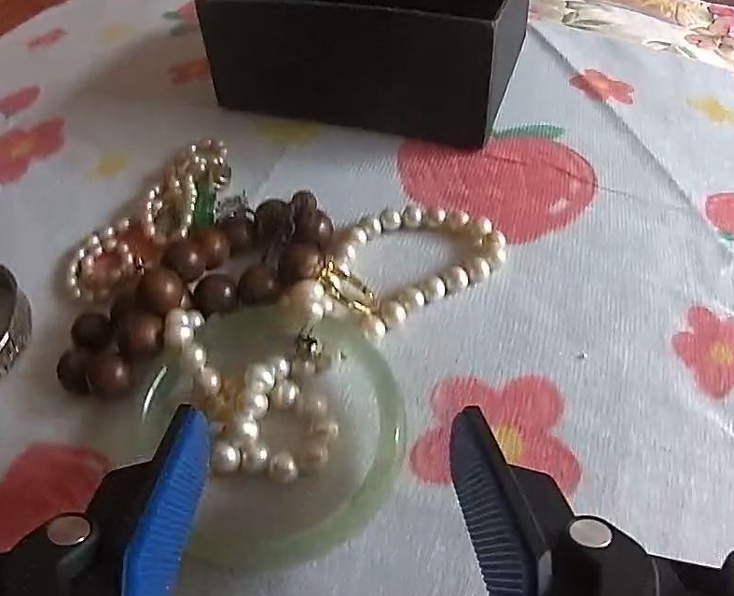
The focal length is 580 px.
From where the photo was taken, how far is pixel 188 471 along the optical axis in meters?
0.104

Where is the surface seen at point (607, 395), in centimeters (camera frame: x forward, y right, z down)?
(15.1, 6.8, 2.8)

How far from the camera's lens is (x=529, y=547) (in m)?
0.077

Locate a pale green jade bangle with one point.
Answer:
[380,480]

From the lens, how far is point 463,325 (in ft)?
0.554

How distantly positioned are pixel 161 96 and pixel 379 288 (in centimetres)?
17.4

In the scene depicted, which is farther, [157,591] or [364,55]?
[364,55]

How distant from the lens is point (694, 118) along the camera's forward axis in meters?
0.247

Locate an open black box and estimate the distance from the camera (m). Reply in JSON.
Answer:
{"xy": [370, 70], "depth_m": 0.213}

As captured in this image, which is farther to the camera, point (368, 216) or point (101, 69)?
point (101, 69)

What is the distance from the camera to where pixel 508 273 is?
0.182m

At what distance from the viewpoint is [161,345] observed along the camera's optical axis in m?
0.147

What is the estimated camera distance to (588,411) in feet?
0.485

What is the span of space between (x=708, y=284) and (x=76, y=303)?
218 mm

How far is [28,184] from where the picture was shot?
225mm

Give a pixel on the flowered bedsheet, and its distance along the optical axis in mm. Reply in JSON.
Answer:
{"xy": [706, 228], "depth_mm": 194}

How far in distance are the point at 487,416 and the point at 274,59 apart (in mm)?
166

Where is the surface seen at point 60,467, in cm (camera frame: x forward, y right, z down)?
(13.8, -8.4, 4.8)

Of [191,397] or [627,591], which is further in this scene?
[191,397]

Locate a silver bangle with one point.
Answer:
(11, 336)

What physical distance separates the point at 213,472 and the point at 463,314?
3.35 inches
